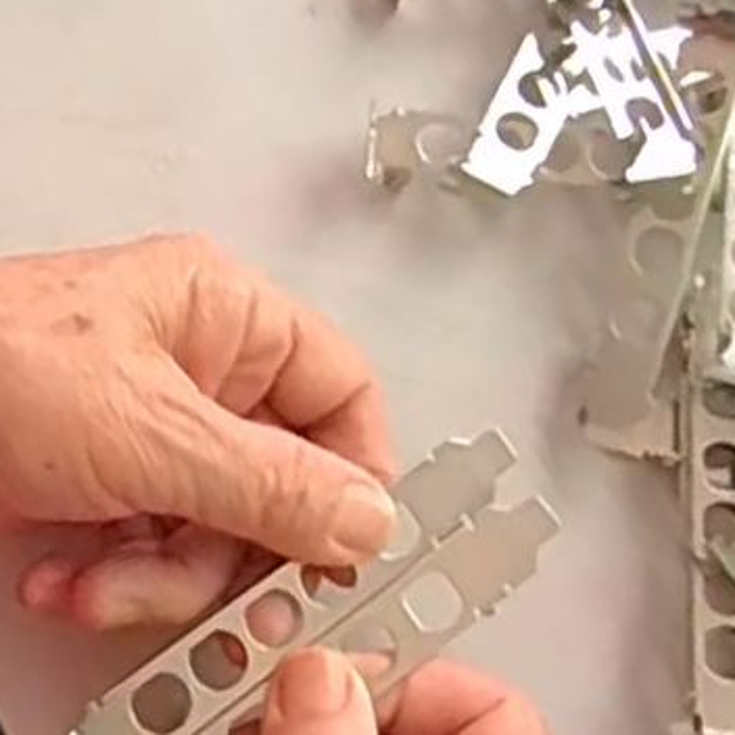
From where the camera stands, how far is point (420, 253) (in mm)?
369

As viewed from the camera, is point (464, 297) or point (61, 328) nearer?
point (61, 328)

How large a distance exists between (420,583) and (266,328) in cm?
6.9

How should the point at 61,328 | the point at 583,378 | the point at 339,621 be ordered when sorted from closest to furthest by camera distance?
the point at 61,328, the point at 339,621, the point at 583,378

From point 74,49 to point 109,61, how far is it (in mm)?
11

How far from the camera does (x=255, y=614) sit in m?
0.30

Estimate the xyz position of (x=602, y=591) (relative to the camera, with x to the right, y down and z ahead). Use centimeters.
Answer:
(6.0, 5.7, 35.4)

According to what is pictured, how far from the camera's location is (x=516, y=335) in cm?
36.5

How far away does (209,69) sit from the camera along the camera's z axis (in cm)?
37.2

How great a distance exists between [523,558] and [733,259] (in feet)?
0.34

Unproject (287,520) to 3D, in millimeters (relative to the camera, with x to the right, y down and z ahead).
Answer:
(-18, 33, 291)

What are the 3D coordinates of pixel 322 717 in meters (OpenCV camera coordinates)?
(-0.010, 0.073, 0.285)

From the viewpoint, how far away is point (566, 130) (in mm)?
364

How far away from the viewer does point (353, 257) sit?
1.207 feet

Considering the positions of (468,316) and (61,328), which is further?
(468,316)

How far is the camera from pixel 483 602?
0.31 meters

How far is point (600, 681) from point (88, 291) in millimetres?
168

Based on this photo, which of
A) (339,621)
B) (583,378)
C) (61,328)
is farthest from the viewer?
(583,378)

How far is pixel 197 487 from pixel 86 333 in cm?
3.9

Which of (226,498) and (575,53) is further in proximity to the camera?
(575,53)

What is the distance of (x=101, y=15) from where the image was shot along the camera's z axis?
370 mm

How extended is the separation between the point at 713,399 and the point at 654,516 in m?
0.03

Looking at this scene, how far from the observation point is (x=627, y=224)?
36.2 cm
